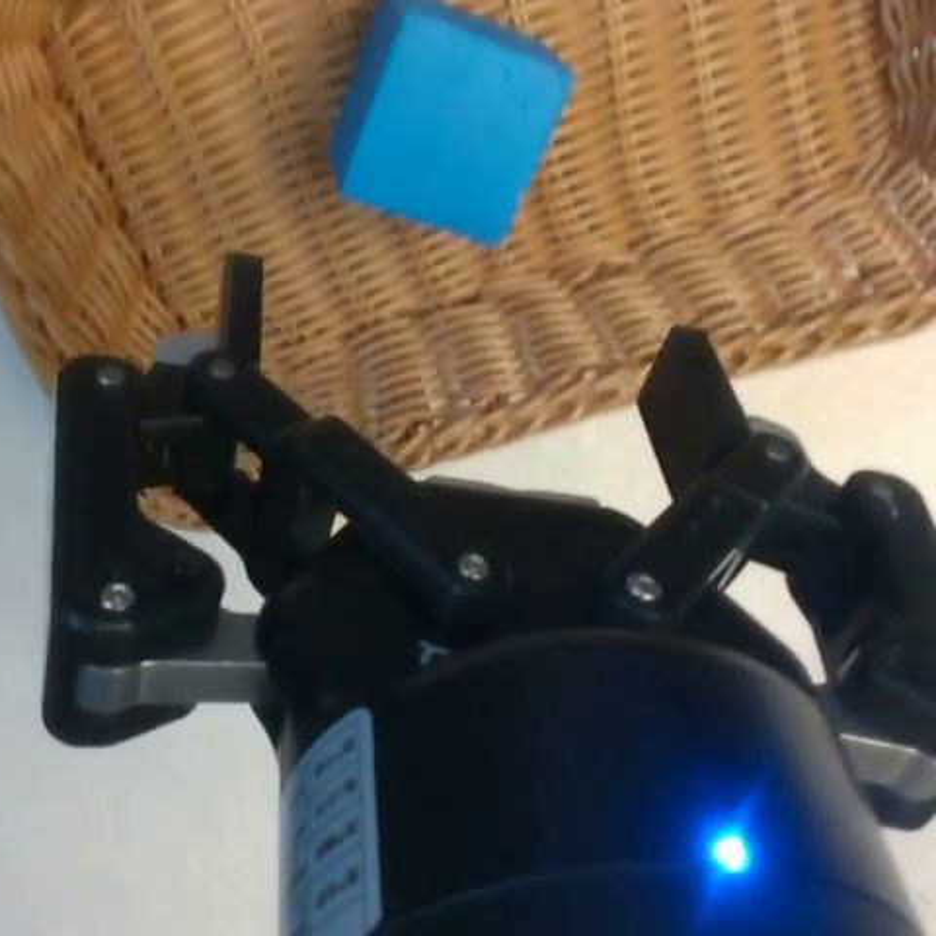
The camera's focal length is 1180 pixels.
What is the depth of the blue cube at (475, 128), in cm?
33.1
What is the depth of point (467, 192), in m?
0.323
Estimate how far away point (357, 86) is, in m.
0.335
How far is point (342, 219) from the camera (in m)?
0.381
